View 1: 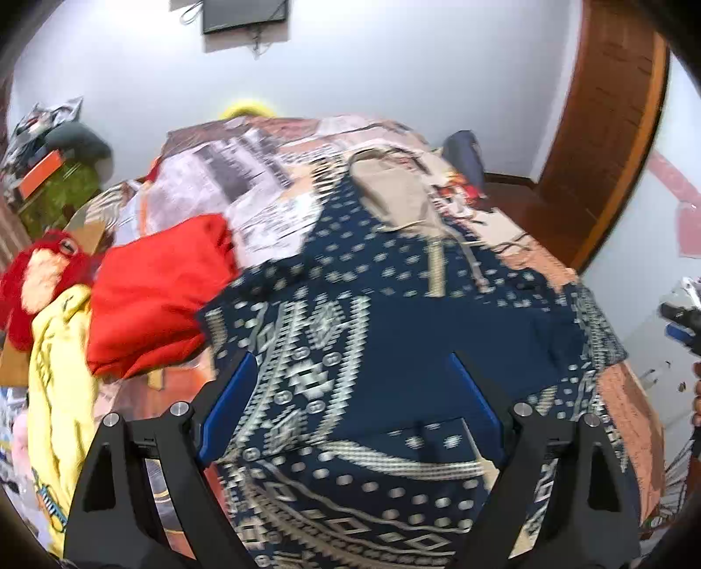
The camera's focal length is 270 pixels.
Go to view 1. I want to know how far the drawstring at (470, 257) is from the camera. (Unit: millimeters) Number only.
321
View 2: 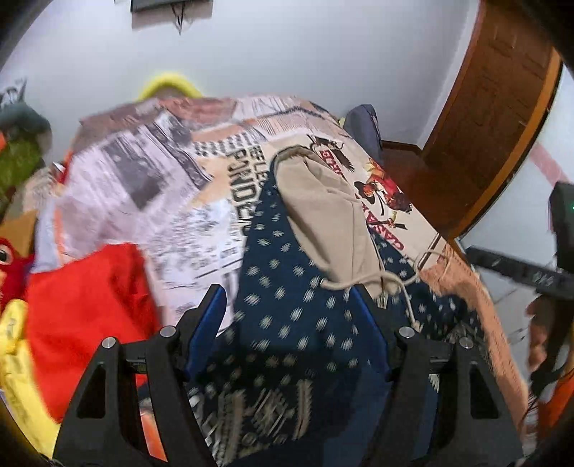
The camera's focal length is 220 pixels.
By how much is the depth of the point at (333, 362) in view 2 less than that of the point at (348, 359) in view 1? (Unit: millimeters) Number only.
54
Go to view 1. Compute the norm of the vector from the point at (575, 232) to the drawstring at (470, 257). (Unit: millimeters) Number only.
1817
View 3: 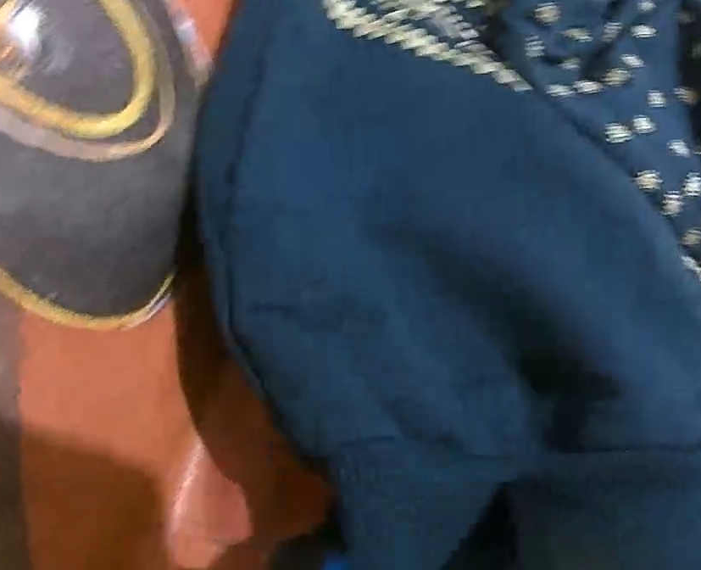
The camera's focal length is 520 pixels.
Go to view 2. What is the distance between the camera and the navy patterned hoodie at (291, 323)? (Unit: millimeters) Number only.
199
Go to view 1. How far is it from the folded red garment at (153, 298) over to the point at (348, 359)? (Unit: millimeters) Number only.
240
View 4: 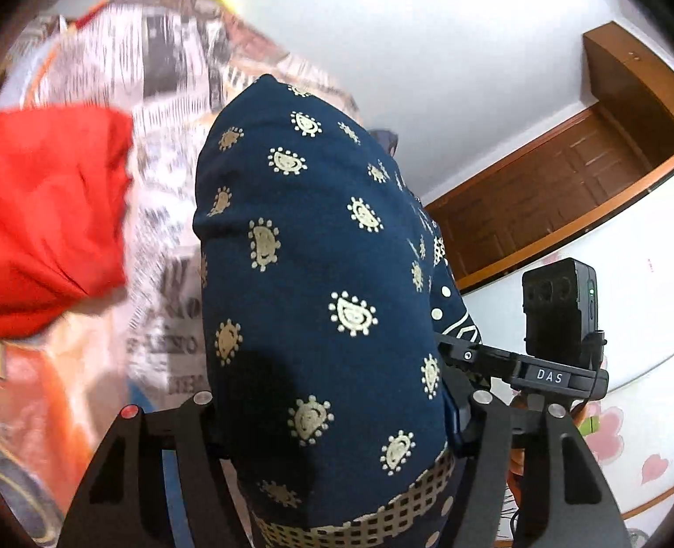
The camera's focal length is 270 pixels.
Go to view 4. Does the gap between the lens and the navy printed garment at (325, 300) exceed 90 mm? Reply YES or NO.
NO
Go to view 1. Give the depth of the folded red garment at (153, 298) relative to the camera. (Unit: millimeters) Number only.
256
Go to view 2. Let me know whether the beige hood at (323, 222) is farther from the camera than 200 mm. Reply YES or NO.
YES
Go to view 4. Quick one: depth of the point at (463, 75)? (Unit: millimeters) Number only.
1126
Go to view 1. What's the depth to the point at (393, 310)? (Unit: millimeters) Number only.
271
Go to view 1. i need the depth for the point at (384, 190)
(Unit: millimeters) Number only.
351
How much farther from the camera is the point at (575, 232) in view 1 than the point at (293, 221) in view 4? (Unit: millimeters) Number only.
1313
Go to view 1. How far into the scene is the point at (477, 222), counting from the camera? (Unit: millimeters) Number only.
486
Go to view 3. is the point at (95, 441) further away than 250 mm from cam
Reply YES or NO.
NO
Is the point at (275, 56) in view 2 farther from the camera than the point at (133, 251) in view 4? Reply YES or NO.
YES
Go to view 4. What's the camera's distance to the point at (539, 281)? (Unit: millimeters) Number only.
149
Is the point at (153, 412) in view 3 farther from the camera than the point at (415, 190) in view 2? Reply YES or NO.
NO
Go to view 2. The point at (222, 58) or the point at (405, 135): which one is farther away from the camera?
point at (405, 135)
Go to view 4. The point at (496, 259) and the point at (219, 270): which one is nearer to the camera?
point at (219, 270)
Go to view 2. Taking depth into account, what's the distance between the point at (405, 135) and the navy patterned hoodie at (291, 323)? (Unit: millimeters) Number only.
2070
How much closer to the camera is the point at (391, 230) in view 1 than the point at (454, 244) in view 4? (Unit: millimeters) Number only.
1608
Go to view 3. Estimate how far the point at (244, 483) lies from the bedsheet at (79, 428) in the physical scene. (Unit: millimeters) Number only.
45
